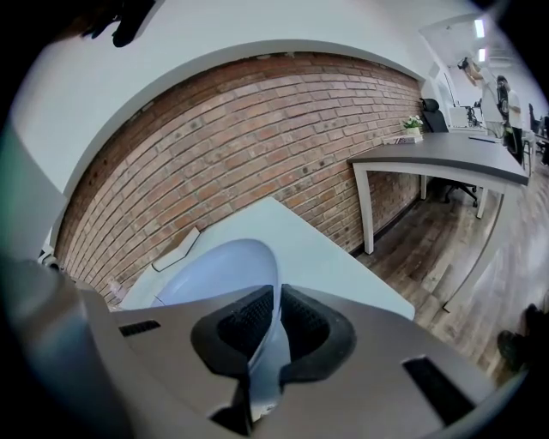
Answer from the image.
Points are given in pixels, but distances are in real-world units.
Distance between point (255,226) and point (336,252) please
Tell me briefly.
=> Around 9.8 inches, point to point.
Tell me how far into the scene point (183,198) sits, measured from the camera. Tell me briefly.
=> About 20.6 inches.
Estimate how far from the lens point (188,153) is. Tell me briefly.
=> I'd estimate 18.5 inches.
